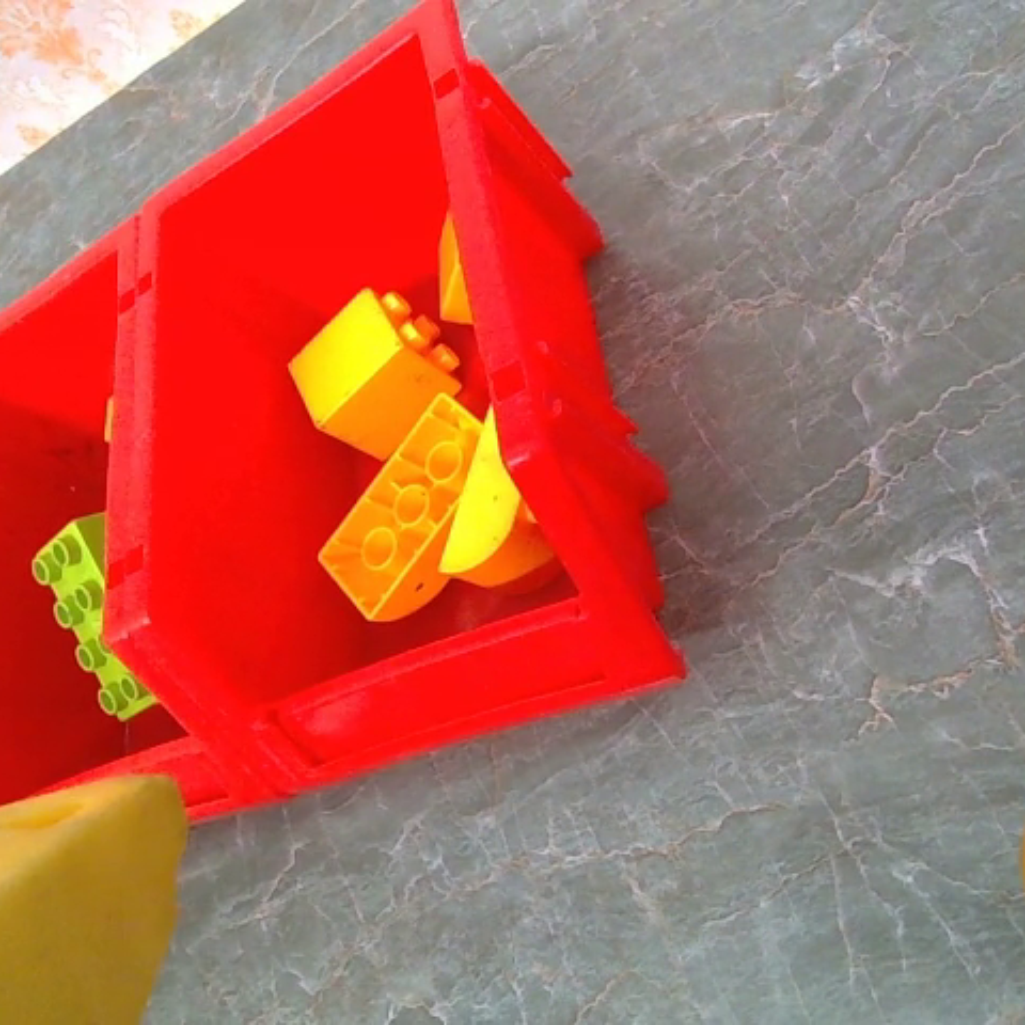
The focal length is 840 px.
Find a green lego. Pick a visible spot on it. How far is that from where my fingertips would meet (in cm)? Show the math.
Where the fingertips would meet: at (607, 819), depth ≈ 9.3 cm
Green lego: at (67, 564), depth ≈ 26.0 cm
Ahead = object depth - fingertip depth = 26.0 - 9.3 = 16.7 cm
Right of the fingertips ≈ -16.9 cm
Down from the fingertips ≈ -1.7 cm
Total distance = √(ahead² + right² + down²) = √(16.7² + (-16.9)² + (-1.7)²) = 23.8 cm
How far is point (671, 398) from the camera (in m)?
0.242
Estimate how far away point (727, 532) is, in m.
0.222
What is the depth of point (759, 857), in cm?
19.6
